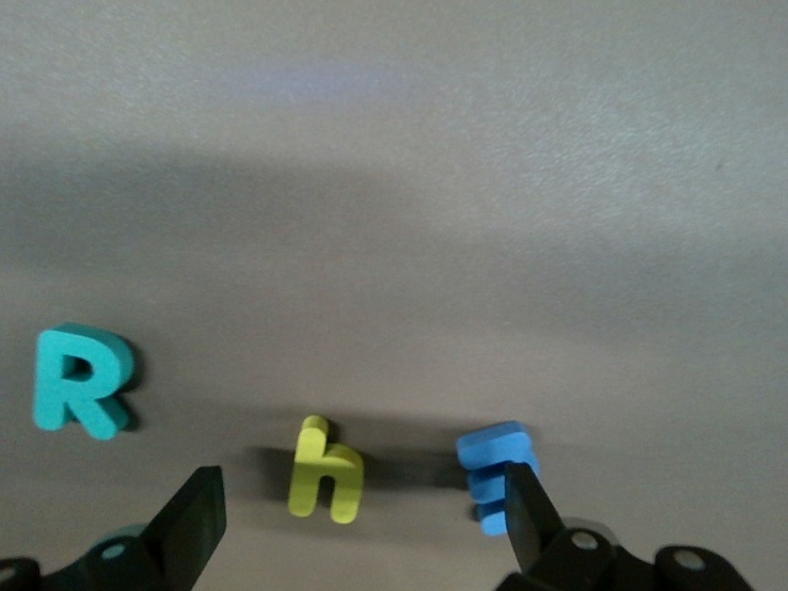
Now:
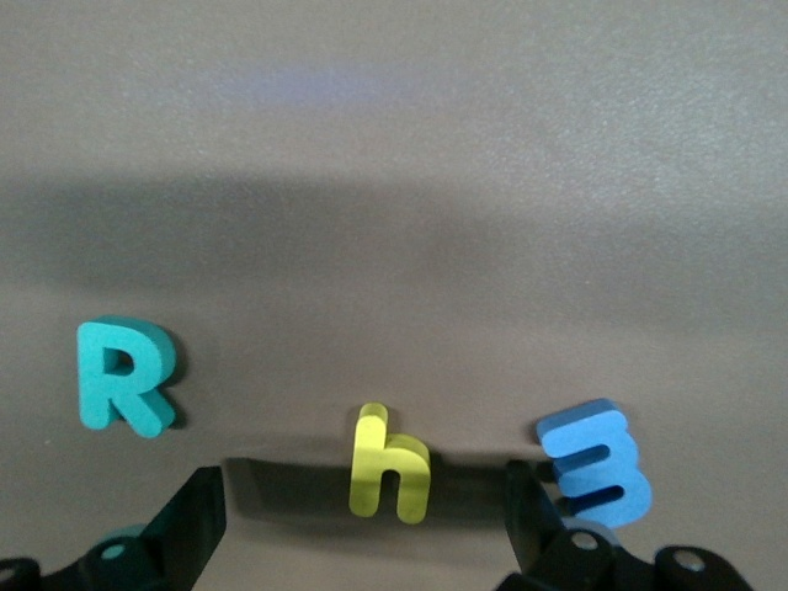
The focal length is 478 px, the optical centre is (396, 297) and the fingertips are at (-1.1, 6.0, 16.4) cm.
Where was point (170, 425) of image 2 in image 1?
[123, 428]
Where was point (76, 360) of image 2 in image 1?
[34, 364]
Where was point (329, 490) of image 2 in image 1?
[268, 490]
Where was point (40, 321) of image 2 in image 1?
out of view
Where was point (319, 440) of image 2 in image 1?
[262, 446]
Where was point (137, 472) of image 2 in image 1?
[87, 471]
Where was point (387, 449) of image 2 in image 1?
[326, 457]
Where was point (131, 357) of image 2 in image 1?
[89, 365]
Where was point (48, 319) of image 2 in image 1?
[8, 321]
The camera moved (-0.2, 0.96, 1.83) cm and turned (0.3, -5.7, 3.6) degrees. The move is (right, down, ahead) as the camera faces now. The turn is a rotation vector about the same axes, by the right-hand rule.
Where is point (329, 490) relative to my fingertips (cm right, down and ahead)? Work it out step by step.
In image 1: (268, 490)
Lens distortion: small
Corrected for the turn = (268, 490) rotated by (-0.3, 5.7, -3.6) degrees = (330, 495)
Parallax in y = 495 - 490 = 5 px, too small to triangulate
Depth ≈ 15.0 cm
Right of the camera = (x - centre x) · depth / focal length = (329 - 396) · 15.0 / 478 = -2.1 cm
Down from the camera = (y - centre y) · depth / focal length = (490 - 297) · 15.0 / 478 = 6.1 cm
Offset = (right, down, depth) - fingertips = (-2.1, 6.1, 15.0) - (-1.1, 6.0, 16.4) = (-1.0, 0.1, -1.4) cm
Between the fingers? yes
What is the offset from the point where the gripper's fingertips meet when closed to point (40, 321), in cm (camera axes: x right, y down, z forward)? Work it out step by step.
In image 1: out of view, so can't triangulate
Depth ≈ 14.4 cm
Right of the camera ≈ -10.9 cm
Down from the camera ≈ 0.7 cm
Offset = (right, down, depth) - fingertips = (-10.9, 0.7, 14.4) - (-1.1, 6.0, 16.4) = (-9.8, -5.3, -2.0) cm
Between the fingers? no
